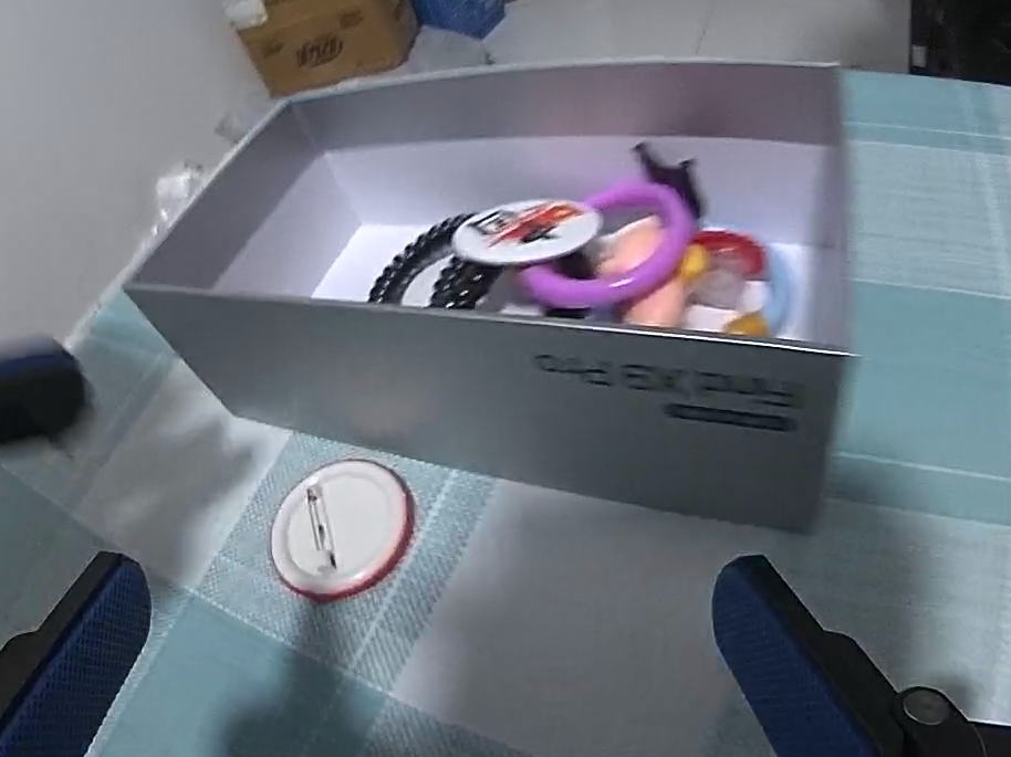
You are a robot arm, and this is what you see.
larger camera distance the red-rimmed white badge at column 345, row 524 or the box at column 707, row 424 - the red-rimmed white badge
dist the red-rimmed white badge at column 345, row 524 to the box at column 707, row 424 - 9.8 centimeters
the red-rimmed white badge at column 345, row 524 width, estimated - 4.1 centimeters
